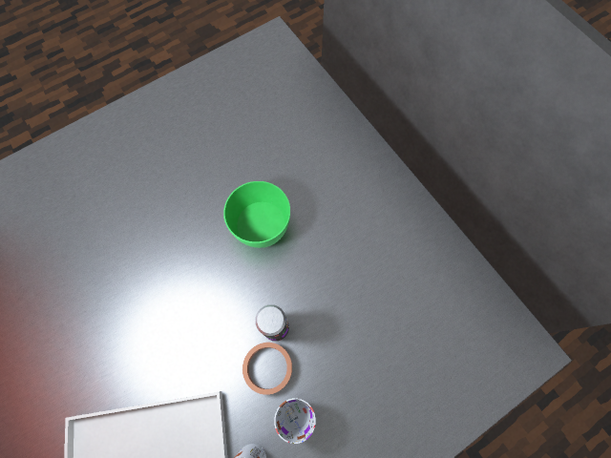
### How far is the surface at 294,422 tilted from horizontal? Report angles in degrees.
1

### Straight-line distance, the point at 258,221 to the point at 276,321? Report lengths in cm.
27

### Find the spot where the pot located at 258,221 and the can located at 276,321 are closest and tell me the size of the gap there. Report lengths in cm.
13

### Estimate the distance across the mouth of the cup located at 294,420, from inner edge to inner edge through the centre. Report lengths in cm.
7

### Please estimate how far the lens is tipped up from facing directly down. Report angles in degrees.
19

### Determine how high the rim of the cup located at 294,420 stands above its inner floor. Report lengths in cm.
7

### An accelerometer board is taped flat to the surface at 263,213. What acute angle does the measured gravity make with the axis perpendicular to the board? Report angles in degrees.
0

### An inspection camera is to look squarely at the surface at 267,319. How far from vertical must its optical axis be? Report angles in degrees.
0

